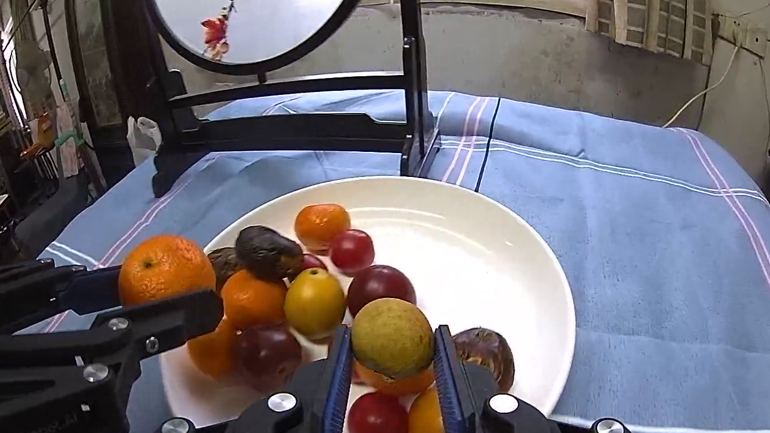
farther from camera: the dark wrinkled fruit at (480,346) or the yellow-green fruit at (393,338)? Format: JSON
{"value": "dark wrinkled fruit"}
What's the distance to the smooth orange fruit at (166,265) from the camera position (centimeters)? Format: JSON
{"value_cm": 12.1}
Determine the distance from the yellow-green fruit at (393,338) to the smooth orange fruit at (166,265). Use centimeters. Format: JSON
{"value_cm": 9.2}
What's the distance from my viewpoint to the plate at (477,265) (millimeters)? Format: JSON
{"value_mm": 249}
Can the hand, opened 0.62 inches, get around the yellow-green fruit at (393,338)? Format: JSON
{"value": false}
